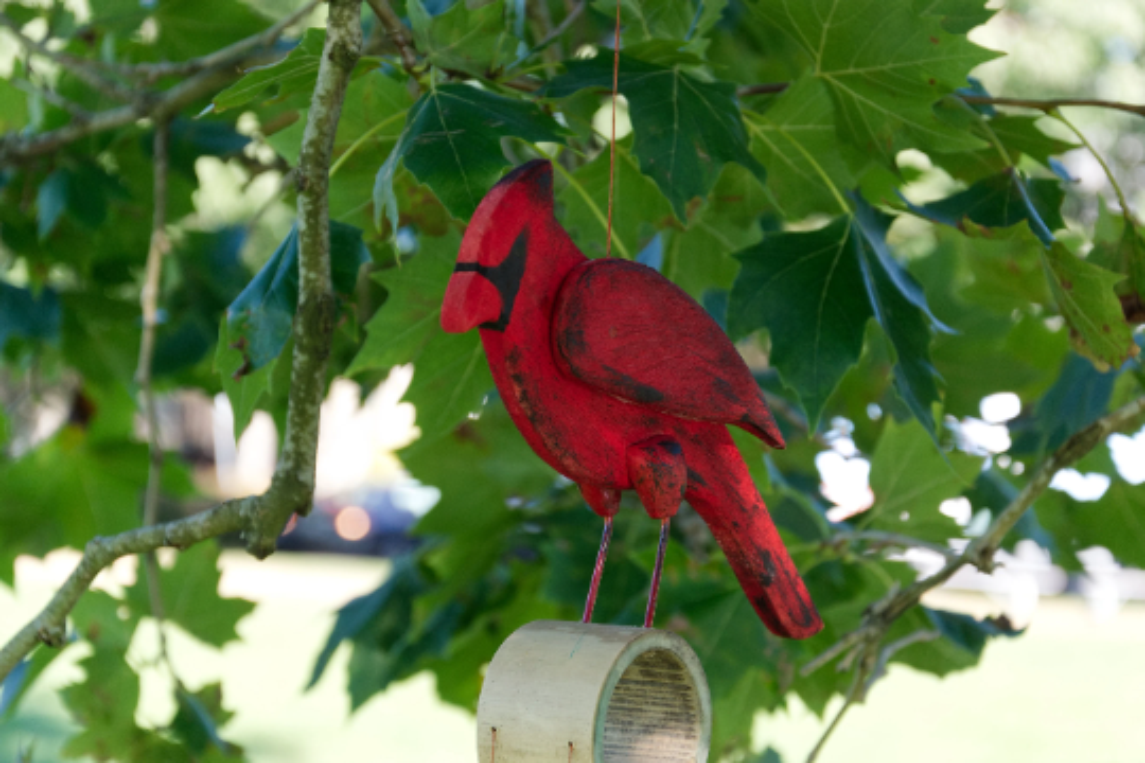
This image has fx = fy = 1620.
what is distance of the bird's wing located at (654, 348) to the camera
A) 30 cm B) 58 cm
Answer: B
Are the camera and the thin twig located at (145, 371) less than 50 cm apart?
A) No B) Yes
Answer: A
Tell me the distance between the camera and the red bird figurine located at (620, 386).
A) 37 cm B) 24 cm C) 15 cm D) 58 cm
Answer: D
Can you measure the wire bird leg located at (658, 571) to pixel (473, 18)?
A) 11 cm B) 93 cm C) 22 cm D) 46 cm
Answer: C
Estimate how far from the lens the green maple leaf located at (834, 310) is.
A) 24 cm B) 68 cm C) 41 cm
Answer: B
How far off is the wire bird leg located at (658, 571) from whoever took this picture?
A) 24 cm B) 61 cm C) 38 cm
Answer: B
